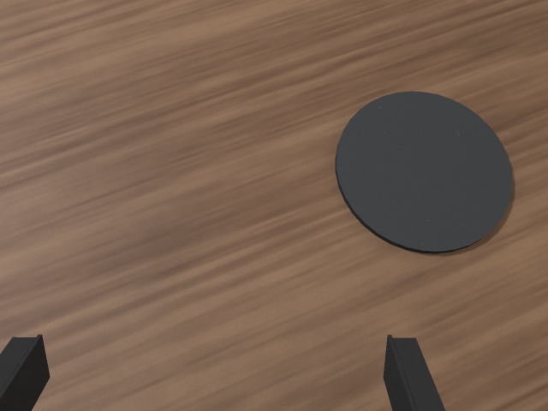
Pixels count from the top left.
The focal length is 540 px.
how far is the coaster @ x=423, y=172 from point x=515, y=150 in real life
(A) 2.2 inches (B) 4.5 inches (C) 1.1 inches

A

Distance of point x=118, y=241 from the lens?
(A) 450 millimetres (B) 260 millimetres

B

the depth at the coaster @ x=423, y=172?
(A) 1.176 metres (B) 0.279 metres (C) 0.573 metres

B

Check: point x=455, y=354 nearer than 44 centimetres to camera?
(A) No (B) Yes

B

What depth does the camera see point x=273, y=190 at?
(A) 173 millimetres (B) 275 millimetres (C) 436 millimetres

B

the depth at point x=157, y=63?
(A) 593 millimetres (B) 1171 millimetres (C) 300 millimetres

C

